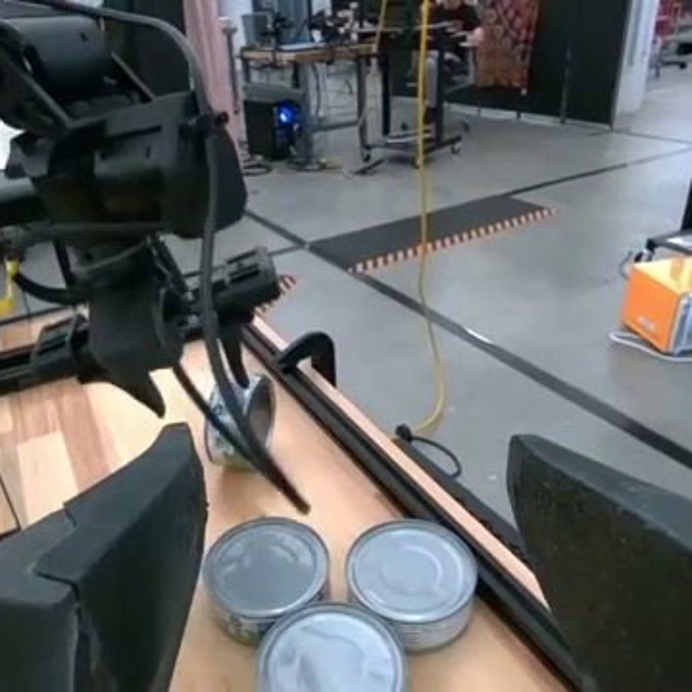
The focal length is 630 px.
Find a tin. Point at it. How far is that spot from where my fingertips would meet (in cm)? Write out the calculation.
Where the fingertips would meet: pixel (365, 458), depth ≈ 10.9 cm
Tin: pixel (268, 560), depth ≈ 43.0 cm
Ahead = object depth - fingertip depth = 43.0 - 10.9 = 32.1 cm
Right of the fingertips ≈ -3.6 cm
Down from the fingertips ≈ 12.5 cm
Total distance = √(ahead² + right² + down²) = √(32.1² + (-3.6)² + 12.5²) = 34.6 cm
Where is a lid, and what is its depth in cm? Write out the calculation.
Location: (408, 558)
Edges: (346, 570), (475, 570)
Size in the image = 475 - 346 = 129 px
Real size ≈ 8.4 cm
Distance from the camera = focal length · real size / size in the image = 630 · 8.4 / 129 = 41.0 cm
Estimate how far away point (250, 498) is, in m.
0.527
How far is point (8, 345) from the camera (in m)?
0.778
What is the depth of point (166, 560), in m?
0.082
